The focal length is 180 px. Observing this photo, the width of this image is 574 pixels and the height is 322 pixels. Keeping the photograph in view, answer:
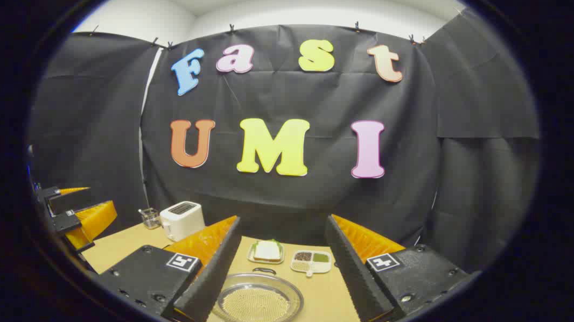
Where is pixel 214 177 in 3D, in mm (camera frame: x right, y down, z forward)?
(-403, 109, 904)

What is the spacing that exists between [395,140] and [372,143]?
13.2 centimetres

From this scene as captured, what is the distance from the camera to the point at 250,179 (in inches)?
35.16

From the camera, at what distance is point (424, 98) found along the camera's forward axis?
68.9 cm

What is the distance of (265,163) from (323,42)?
2.944ft

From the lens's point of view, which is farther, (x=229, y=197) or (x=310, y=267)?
(x=229, y=197)

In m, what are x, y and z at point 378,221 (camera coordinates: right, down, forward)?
(0.491, 0.376, 0.788)

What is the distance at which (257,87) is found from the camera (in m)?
0.886

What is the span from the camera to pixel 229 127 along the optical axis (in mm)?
890

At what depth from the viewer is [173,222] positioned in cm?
57.4

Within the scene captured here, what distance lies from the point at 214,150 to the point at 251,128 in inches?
9.98

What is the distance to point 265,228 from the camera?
893 mm

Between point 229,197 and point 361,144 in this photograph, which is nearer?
point 361,144

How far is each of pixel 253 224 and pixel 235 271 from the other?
15.46 inches

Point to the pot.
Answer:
[257,306]

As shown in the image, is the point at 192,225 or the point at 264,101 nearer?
the point at 192,225

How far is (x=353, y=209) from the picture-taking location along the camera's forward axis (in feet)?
2.667

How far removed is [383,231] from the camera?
783 millimetres
